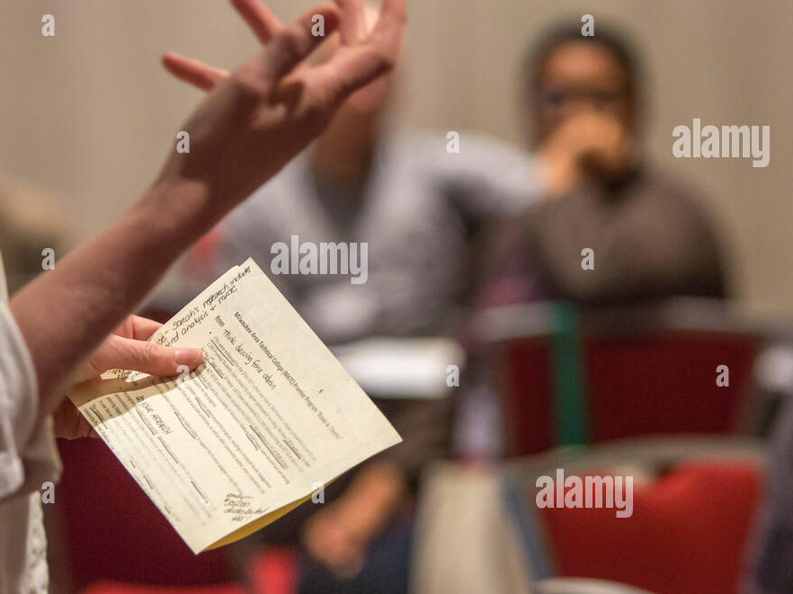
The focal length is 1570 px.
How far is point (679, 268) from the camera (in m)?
2.539
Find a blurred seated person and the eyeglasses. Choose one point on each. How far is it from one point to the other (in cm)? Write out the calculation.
Blurred seated person: pixel (392, 302), depth ≈ 281.0 cm
Eyeglasses: pixel (579, 96), depth ≈ 302.8 cm
Offset in the image plane ≈ 54.4 cm
Depth offset = 302.8 - 281.0 = 21.8 cm
Total distance = sqrt(offset in the image plane^2 + depth offset^2) = sqrt(54.4^2 + 21.8^2) = 58.6 cm
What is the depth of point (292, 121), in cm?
139.1
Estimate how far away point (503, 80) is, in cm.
405.6
